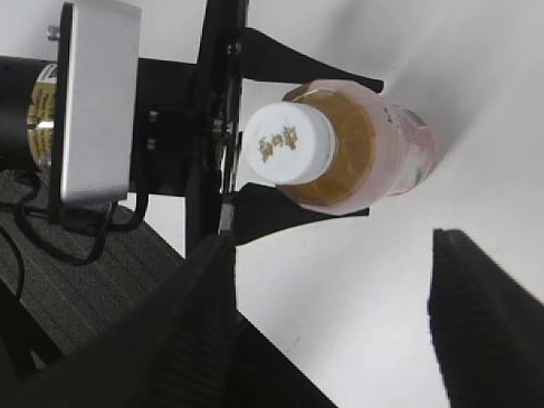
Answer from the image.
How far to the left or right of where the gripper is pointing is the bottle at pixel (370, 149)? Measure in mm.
right by 19 millimetres
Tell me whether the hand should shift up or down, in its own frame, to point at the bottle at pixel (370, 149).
down
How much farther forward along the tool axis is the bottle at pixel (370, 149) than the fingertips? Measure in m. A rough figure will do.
0.13 metres
